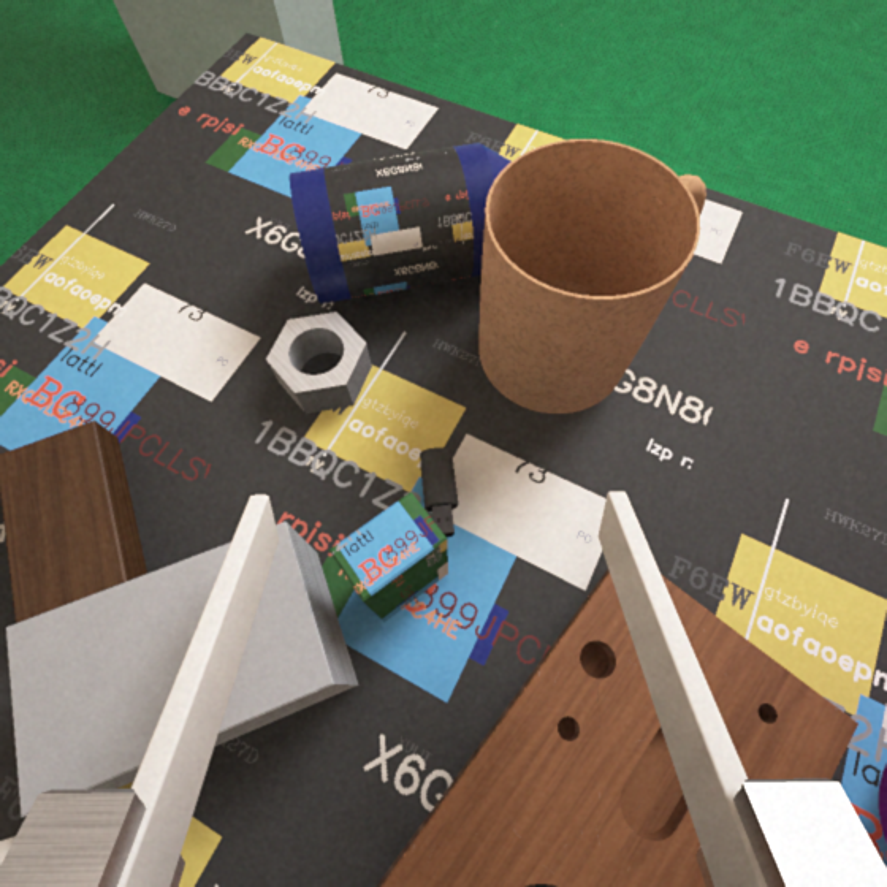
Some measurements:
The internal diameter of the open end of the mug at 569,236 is 71 mm.
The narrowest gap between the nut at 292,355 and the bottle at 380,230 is 8 mm.
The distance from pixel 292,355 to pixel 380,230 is 68 mm.
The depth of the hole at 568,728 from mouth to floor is 8 mm.
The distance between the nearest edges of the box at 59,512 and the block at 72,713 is 9 mm.
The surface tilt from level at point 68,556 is 0°.
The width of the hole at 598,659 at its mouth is 13 mm.
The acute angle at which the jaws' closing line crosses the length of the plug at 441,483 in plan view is 85°.
